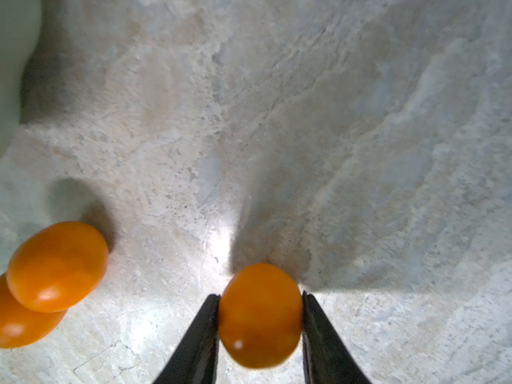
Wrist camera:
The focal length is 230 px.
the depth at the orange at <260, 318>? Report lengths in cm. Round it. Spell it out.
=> eight centimetres
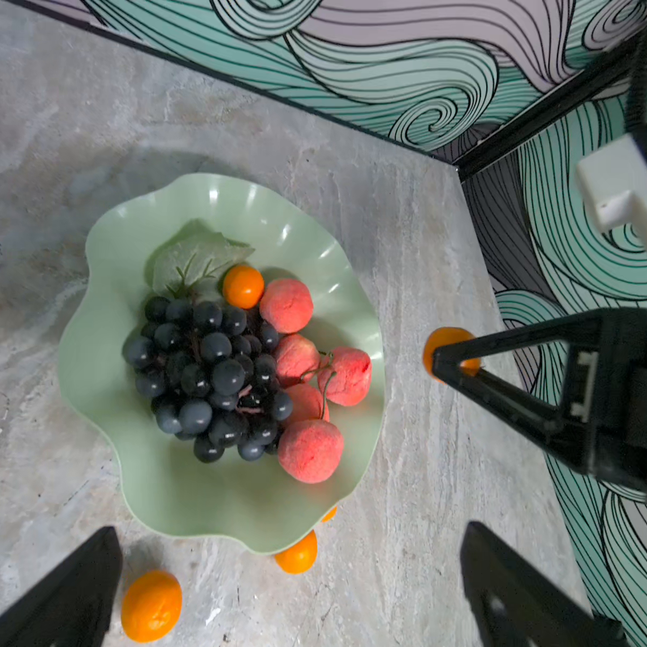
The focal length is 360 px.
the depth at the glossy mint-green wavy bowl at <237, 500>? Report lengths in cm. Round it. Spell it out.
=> twenty-two centimetres
